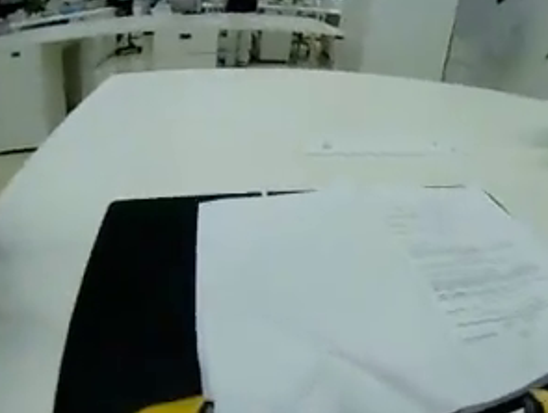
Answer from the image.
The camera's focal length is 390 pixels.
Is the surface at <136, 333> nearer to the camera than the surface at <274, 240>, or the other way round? surface at <136, 333>
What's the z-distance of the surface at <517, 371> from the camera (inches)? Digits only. 8.9
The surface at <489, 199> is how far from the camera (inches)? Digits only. 17.7
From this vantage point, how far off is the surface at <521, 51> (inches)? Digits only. 103.0
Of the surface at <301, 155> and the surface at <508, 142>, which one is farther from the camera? surface at <508, 142>
